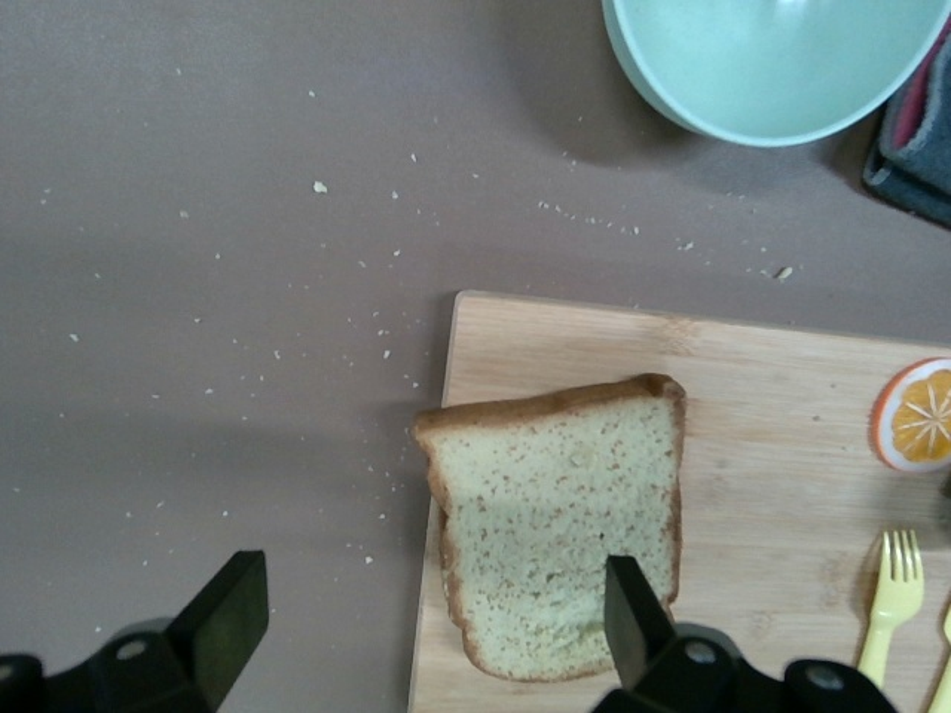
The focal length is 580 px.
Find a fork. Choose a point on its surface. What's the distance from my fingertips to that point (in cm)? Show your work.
Where the fingertips would meet: pixel (441, 568), depth ~ 16.4 cm
Fork: pixel (887, 594), depth ~ 28.8 cm
Ahead = object depth - fingertip depth = 28.8 - 16.4 = 12.4 cm
Right of the fingertips ~ 21.8 cm
Down from the fingertips ~ 6.0 cm
Total distance = sqrt(ahead**2 + right**2 + down**2) = sqrt(12.4**2 + 21.8**2 + 6.0**2) = 25.8 cm
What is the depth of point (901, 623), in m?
0.30
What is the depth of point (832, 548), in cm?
29.0
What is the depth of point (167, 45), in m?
0.22
